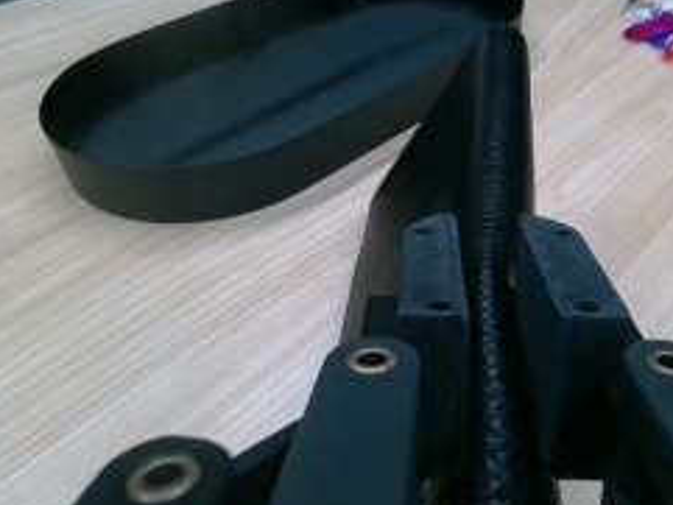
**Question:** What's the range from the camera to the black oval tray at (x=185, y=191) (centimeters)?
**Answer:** 27.0 cm

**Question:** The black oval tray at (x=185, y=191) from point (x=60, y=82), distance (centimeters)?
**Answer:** 11.2 cm

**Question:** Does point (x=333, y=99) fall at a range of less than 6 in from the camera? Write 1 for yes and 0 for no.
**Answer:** 0

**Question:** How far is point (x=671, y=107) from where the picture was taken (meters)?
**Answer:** 0.314 m

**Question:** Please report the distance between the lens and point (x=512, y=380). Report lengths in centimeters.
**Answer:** 9.0 cm

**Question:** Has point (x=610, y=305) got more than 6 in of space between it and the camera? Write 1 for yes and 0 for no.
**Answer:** 0

